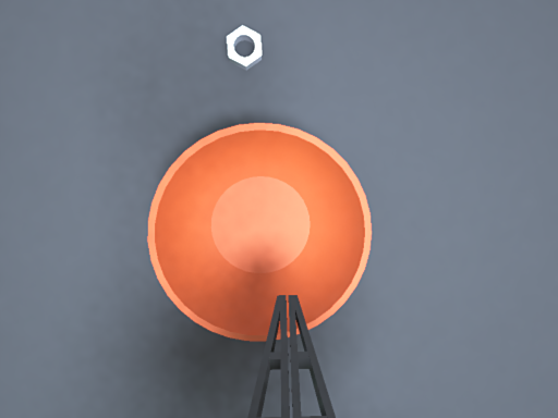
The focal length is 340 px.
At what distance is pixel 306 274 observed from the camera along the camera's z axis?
7.08 inches

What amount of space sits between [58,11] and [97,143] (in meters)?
0.064

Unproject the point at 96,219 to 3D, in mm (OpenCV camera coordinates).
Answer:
(-97, 5, 178)

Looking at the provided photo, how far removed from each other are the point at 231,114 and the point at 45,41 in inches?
3.77

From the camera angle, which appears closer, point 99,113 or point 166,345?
point 99,113

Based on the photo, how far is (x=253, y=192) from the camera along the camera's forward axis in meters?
0.178

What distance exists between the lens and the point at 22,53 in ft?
0.539

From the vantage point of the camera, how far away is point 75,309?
184 millimetres

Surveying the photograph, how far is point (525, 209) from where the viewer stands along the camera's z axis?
7.66 inches

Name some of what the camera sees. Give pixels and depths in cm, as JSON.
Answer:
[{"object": "bowl", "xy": [258, 229], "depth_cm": 18.1}, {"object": "nut", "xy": [240, 37], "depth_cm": 16.5}]

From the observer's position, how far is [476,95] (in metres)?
0.183

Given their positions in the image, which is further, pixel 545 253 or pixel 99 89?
pixel 545 253

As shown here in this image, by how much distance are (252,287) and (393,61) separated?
5.58 inches

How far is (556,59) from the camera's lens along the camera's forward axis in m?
0.183

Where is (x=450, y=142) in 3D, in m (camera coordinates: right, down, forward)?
(0.095, -0.037, 0.186)

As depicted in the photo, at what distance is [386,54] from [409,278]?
124 millimetres

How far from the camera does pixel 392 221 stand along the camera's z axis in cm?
19.0
